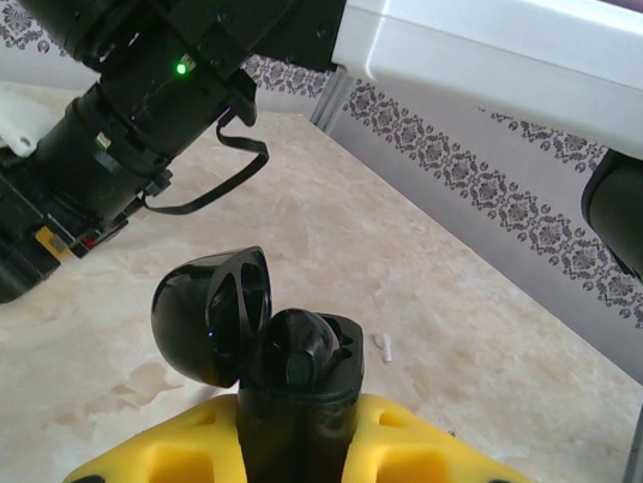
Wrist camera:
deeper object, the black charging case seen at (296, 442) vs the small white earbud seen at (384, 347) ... the small white earbud
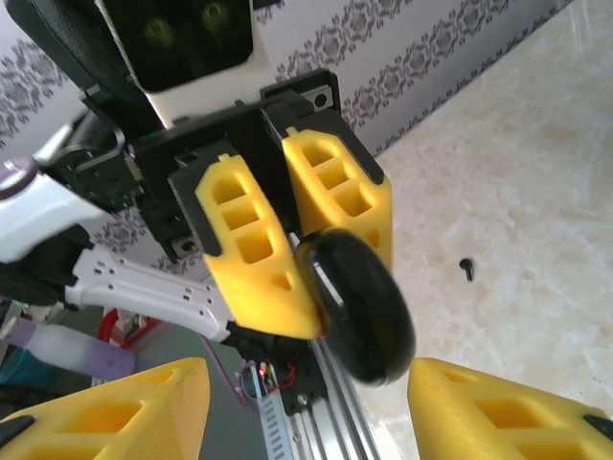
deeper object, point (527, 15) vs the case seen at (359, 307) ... point (527, 15)
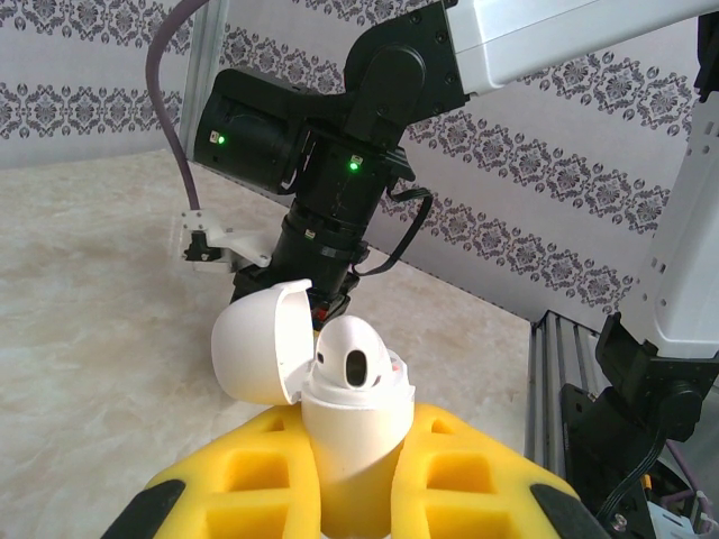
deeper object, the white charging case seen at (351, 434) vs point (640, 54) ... point (640, 54)
